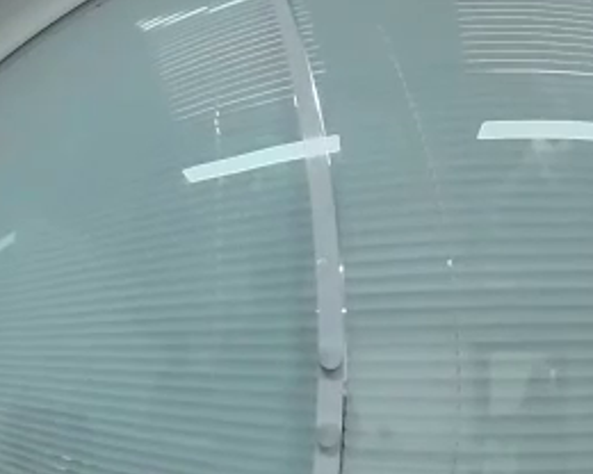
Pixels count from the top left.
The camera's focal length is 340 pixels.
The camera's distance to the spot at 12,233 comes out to 0.66 m.
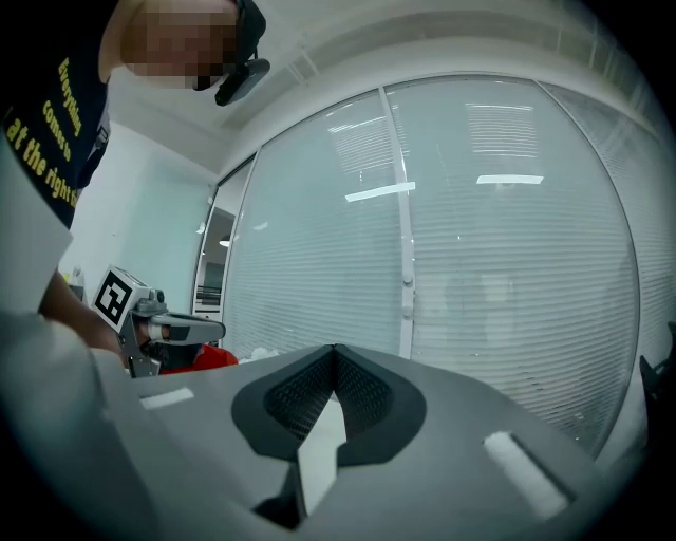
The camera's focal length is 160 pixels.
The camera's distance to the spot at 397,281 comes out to 0.48 m.
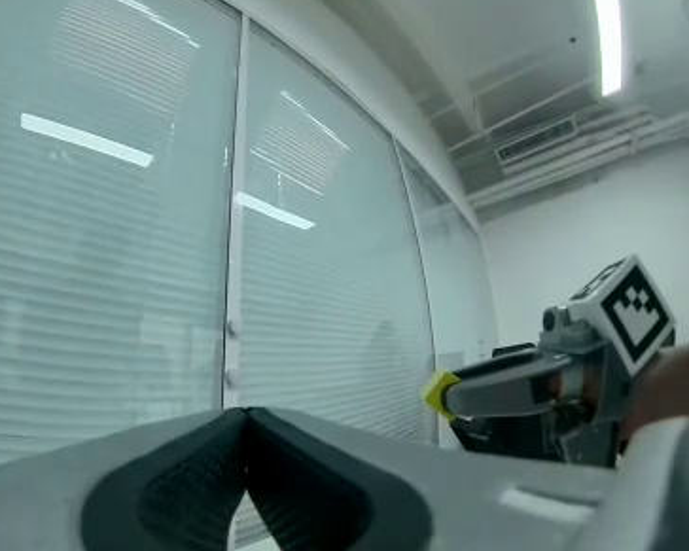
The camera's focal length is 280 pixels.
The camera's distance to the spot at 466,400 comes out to 0.21 m.
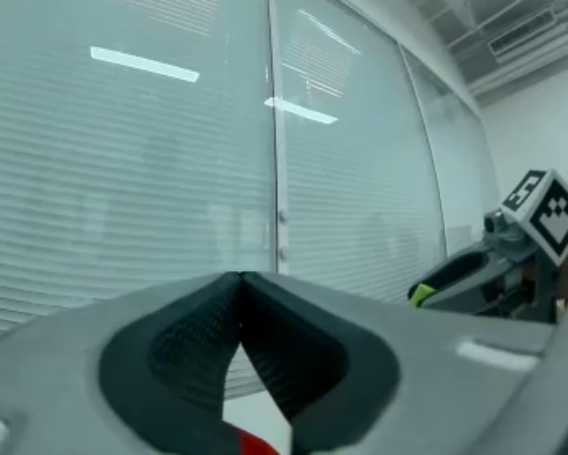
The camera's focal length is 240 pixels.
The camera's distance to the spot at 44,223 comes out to 0.34 m.
